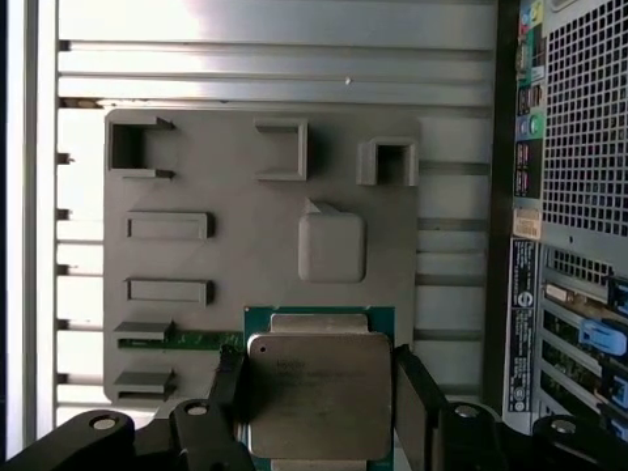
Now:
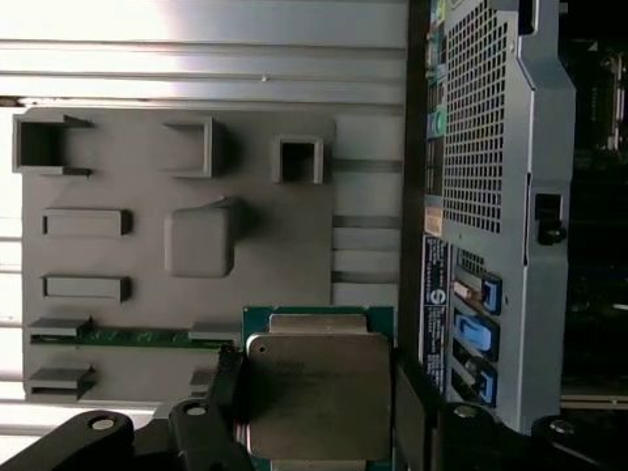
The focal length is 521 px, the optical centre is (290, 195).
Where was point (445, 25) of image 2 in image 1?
[543, 27]
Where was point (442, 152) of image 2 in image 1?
[541, 155]
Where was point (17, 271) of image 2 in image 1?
[97, 274]
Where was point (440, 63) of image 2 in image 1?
[535, 65]
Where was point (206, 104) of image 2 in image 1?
[289, 105]
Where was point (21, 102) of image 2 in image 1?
[100, 104]
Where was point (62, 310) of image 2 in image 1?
[145, 314]
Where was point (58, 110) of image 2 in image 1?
[141, 112]
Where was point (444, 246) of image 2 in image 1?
[531, 249]
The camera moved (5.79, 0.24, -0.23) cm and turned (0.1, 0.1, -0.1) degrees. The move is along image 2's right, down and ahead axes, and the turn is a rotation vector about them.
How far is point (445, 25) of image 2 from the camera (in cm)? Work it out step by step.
Match in image 1: (543, 27)
Lens distortion: small
Without the rotation = (543, 27) rotated by (-0.1, -0.1, 0.1) degrees = (542, 29)
Disparity in x = 542 - 445 = 97 px
Pixels from centre = 542 - 290 = 252 px
Depth = (focal length × move right - pixels from centre × move ahead) / disparity = (521 × 5.79 - 252 × (-0.23)) / 97 = (3016.59 - (-57.96)) / 97 = 3074.55 / 97 = 31.7 cm
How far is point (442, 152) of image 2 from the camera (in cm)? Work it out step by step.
Match in image 1: (541, 155)
Lens distortion: small
Without the rotation = (541, 155) rotated by (-0.1, -0.1, 0.1) degrees = (540, 156)
Disparity in x = 540 - 442 = 98 px
Pixels from centre = 540 - 290 = 250 px
Depth = (focal length × move right - pixels from centre × move ahead) / disparity = (521 × 5.79 - 250 × (-0.23)) / 98 = (3016.59 - (-57.5)) / 98 = 3074.09 / 98 = 31.4 cm
